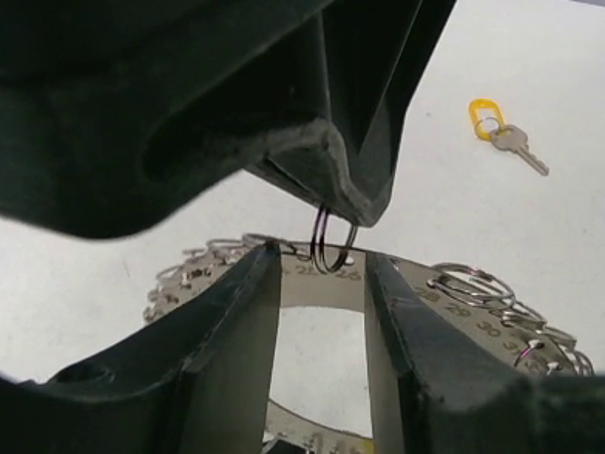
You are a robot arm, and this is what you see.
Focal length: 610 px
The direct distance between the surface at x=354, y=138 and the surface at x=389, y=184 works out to 3.0cm.
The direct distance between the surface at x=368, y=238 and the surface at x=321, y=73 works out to 30.8cm.
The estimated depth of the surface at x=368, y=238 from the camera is 37.5cm.
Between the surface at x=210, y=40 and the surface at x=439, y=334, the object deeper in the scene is the surface at x=439, y=334.
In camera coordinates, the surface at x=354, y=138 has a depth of 11.4cm.
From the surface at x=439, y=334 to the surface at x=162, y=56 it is 6.6cm.
